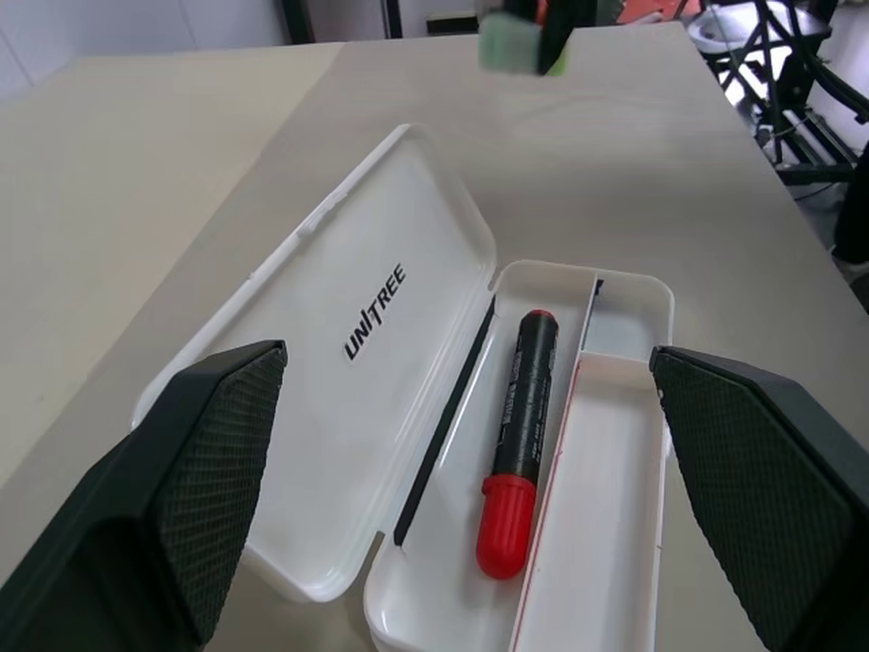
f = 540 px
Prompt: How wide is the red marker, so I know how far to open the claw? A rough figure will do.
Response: ~17 mm

